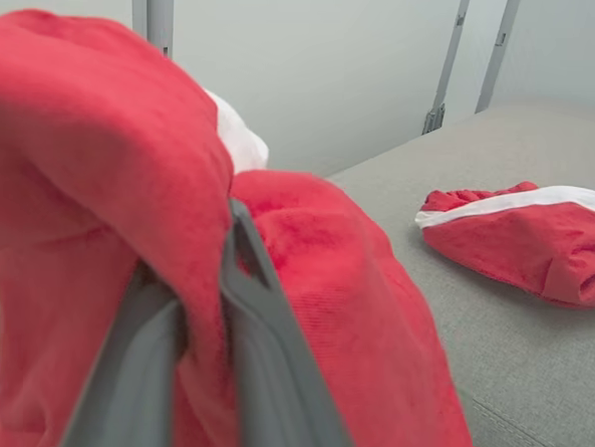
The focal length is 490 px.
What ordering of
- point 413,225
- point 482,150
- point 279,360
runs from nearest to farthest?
1. point 279,360
2. point 413,225
3. point 482,150

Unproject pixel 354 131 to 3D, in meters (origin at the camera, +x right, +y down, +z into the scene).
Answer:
(0.146, -0.240, 1.290)

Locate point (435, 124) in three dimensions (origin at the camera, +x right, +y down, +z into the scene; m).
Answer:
(0.450, -0.330, 1.678)

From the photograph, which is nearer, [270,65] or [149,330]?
[149,330]

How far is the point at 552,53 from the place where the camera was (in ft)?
4.46

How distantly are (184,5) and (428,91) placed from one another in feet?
3.30

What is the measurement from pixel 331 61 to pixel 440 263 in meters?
0.66

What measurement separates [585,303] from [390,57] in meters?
0.96

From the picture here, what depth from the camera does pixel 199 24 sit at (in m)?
0.75

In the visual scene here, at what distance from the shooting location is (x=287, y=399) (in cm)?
6.5

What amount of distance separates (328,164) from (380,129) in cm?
23.4

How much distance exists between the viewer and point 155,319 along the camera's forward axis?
73 mm

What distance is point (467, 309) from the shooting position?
502 millimetres

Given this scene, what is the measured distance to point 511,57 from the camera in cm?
143.5

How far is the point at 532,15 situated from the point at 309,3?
29.02 inches

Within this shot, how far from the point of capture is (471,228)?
1.696ft

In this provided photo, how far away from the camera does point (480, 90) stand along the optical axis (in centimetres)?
153.5

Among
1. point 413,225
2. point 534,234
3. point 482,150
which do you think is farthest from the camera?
point 482,150

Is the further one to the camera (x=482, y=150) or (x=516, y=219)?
(x=482, y=150)

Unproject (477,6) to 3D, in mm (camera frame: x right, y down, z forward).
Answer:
(509, -619, 1434)

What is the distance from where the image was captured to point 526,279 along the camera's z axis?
484 millimetres

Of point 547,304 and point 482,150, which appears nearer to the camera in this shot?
point 547,304

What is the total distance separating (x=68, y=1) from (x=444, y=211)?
51.7cm
